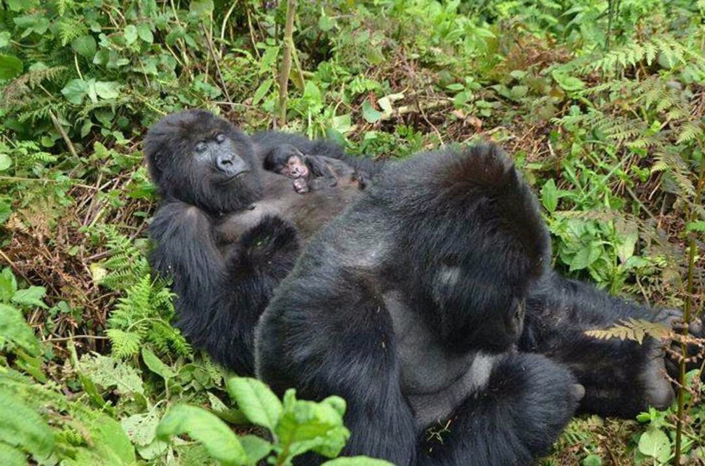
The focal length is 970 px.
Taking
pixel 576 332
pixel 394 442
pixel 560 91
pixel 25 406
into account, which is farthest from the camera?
pixel 560 91

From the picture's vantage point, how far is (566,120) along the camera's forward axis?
5.95 meters

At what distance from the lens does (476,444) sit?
162 inches

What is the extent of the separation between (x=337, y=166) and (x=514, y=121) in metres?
1.31

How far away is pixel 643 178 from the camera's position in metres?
5.64

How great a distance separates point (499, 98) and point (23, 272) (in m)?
3.42

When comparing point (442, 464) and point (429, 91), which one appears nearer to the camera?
point (442, 464)

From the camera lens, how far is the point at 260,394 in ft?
8.11

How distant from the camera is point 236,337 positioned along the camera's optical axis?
207 inches

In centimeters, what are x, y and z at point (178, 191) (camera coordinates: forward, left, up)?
(580, 104, 25)

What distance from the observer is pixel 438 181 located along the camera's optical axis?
3873 mm

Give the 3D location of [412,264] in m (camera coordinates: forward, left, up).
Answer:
(3.94, -0.24, -0.13)

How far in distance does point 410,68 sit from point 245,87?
3.99 feet

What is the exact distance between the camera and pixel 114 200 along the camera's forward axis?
237 inches

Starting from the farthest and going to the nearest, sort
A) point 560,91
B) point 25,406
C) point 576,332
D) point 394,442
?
point 560,91 → point 576,332 → point 394,442 → point 25,406

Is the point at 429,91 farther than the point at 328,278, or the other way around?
the point at 429,91

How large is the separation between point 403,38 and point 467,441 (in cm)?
405

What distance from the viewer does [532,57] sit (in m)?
6.84

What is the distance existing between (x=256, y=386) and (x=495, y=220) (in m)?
1.54

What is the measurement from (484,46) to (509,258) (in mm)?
3670

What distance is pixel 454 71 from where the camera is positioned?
710 centimetres

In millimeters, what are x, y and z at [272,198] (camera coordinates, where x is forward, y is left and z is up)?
(6059, 499, 218)

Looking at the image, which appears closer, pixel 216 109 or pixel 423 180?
pixel 423 180
